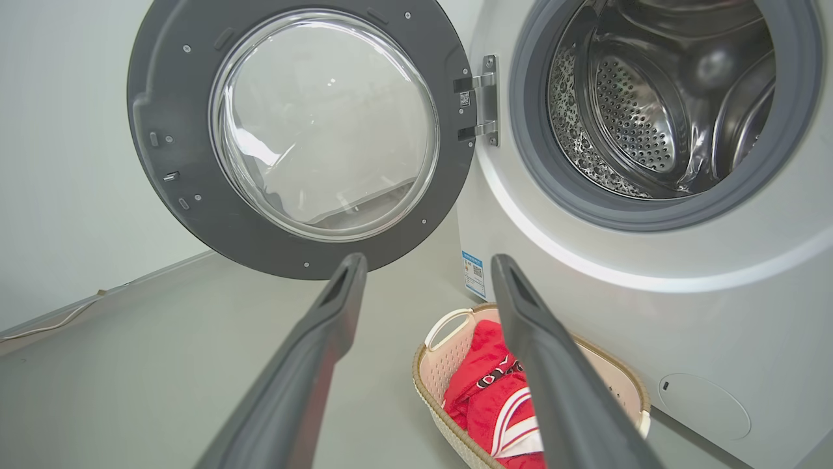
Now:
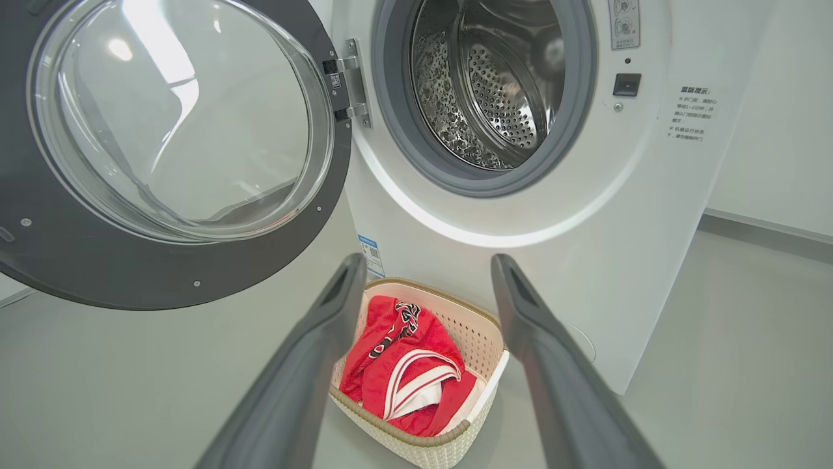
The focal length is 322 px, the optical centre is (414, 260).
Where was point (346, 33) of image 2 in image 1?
[486, 49]
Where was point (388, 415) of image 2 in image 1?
[495, 453]
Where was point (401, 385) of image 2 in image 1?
[510, 424]
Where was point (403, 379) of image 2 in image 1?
[514, 417]
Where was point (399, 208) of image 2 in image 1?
[516, 231]
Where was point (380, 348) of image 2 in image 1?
[489, 378]
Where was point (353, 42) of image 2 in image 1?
[492, 58]
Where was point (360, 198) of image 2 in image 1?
[472, 215]
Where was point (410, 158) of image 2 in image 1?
[540, 180]
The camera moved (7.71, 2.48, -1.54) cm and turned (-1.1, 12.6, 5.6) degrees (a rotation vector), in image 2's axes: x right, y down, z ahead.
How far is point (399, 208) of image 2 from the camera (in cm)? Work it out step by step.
In image 1: (516, 231)
Lens distortion: small
With the camera's turn undone = (516, 231) rotated by (1.1, -12.6, -5.6) degrees = (439, 220)
Parallax in x = 439 - 399 = 40 px
Pixels from centre = 439 - 414 = 25 px
Depth = (focal length * move right - pixels from centre * move ahead) / parallax = (322 * 7.71 - 25 * (-1.54)) / 40 = (2482.62 - (-38.5)) / 40 = 2521.12 / 40 = 63.0 cm
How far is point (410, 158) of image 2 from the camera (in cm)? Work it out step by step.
In image 1: (540, 180)
Lens distortion: small
With the camera's turn undone = (540, 180) rotated by (1.1, -12.6, -5.6) degrees = (456, 170)
Parallax in x = 456 - 410 = 46 px
Pixels from centre = 456 - 414 = 42 px
Depth = (focal length * move right - pixels from centre * move ahead) / parallax = (322 * 7.71 - 42 * (-1.54)) / 46 = (2482.62 - (-64.68)) / 46 = 2547.3 / 46 = 55.4 cm
